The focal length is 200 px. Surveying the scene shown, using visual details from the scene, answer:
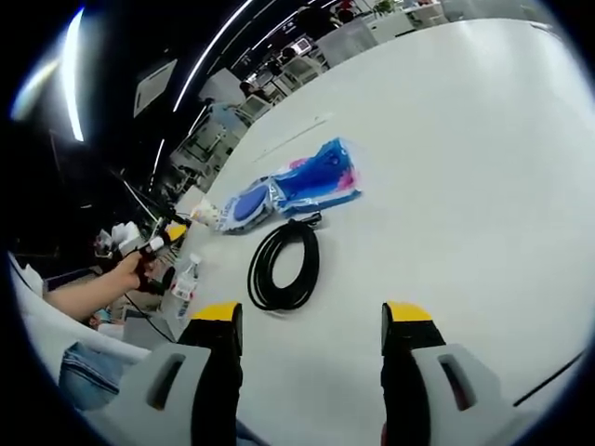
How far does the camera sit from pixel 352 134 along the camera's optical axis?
294mm

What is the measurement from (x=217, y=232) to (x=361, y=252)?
41.3cm

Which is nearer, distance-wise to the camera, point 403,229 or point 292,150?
point 403,229

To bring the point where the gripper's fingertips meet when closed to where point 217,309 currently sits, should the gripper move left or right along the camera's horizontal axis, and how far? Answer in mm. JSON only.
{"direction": "left", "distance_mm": 60}

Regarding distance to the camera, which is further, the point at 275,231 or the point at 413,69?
the point at 413,69

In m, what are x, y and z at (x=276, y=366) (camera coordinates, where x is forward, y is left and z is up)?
(0.160, 0.032, -0.156)

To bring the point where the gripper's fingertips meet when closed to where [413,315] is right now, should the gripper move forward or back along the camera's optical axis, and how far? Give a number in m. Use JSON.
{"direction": "back", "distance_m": 0.048}

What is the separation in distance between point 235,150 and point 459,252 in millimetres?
1123

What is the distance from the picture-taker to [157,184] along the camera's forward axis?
4.34 meters

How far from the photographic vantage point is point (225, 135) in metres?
4.19

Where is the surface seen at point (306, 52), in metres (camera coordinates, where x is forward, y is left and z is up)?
(2.246, 0.018, 2.577)

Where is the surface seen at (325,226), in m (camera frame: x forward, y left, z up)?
(0.227, -0.021, -0.010)

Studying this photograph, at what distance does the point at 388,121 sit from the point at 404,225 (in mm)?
180

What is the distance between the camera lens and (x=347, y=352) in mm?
130

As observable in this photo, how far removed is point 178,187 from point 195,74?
310.7 cm

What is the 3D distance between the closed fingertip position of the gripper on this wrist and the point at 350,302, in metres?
0.04

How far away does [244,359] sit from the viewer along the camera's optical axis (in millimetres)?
191

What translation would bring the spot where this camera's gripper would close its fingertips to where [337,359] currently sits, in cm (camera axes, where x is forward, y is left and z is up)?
(0.3, -1.4, -6.2)

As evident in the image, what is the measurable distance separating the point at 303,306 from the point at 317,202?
12.6 cm

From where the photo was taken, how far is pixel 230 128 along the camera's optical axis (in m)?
3.38

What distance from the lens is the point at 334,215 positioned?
0.744ft

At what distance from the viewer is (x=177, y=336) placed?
35.8 cm

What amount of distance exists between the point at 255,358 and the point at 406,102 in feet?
1.37

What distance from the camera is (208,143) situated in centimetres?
452.2

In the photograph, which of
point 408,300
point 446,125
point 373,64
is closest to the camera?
point 408,300

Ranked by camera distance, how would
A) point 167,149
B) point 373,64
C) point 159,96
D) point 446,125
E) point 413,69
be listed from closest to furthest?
1. point 446,125
2. point 413,69
3. point 373,64
4. point 159,96
5. point 167,149

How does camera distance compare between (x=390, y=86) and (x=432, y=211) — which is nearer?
(x=432, y=211)
